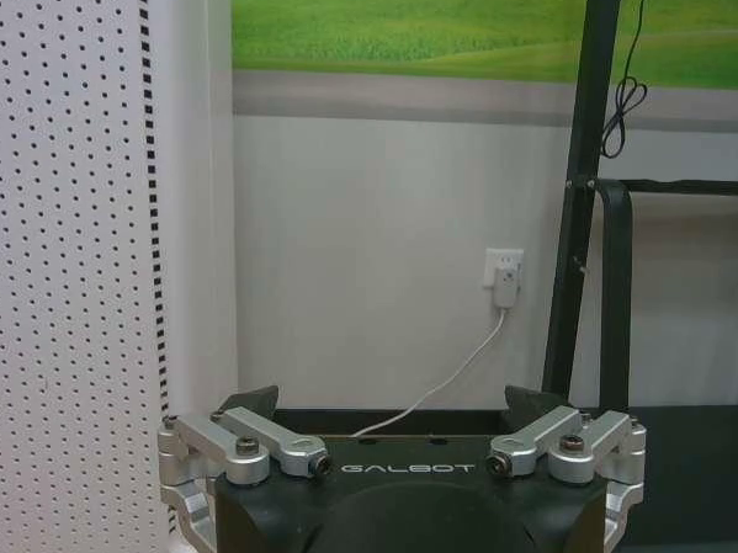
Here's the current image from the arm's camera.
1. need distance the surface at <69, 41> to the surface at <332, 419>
About 863 mm.
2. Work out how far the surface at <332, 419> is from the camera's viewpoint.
About 1092 mm.
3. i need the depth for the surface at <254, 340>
About 1058 mm.
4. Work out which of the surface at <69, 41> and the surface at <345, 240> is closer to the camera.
The surface at <69, 41>.
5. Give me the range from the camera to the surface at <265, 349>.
About 1063 mm.
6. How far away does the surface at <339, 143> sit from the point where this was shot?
About 986 mm.
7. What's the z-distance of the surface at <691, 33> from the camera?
About 983 mm.
